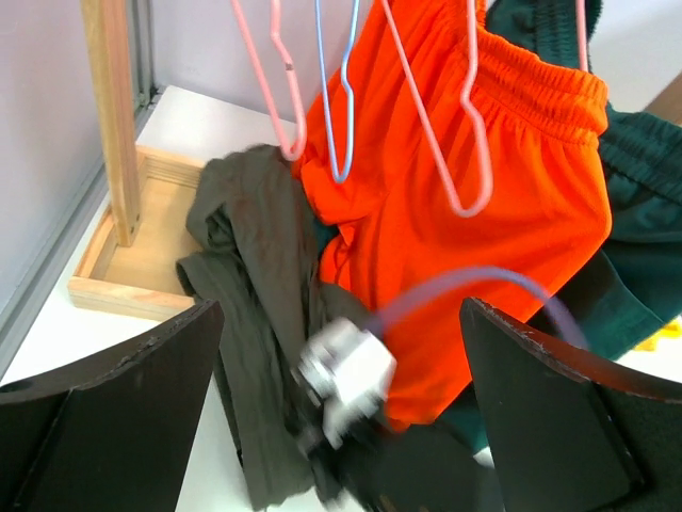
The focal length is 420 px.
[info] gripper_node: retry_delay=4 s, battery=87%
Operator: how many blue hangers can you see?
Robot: there is one blue hanger.
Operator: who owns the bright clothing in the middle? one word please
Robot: unknown
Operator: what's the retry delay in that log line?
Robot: 4 s
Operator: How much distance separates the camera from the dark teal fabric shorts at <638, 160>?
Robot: 32.2 cm
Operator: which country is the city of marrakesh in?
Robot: marrakesh is in morocco.
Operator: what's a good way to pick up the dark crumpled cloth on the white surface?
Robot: pinch a raised fold, lift slowly
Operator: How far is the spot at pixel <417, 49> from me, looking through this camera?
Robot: 42.9 cm
